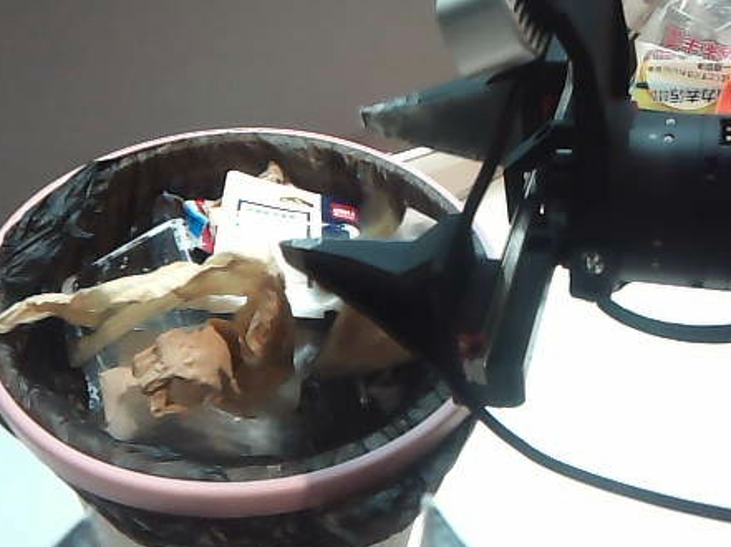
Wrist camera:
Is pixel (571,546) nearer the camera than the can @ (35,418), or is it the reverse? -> The can @ (35,418).
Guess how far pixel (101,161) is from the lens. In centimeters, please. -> Roughly 41.1 cm.
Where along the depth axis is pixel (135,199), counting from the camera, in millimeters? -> Roughly 429 mm.
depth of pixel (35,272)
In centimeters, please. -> Roughly 36.0 cm.
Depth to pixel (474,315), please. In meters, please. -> Roughly 0.234 m.
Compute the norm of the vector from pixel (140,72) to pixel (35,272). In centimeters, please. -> Roughly 31.9 cm.
